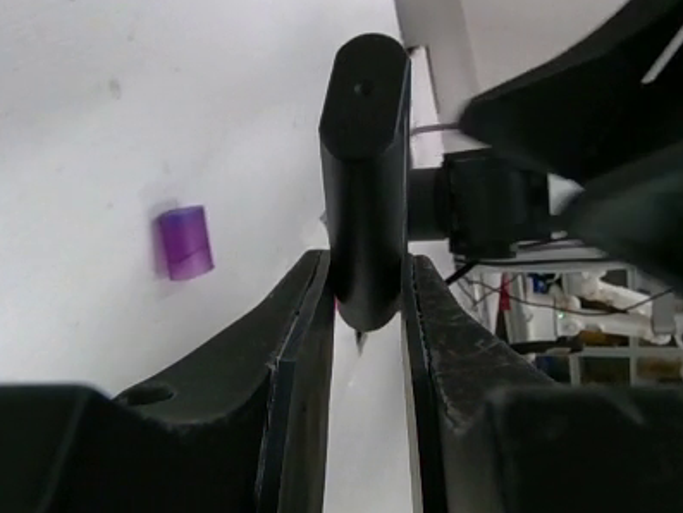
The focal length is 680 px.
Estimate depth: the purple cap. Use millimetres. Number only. 305
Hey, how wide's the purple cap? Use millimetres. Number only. 21
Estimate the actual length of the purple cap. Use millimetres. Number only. 32
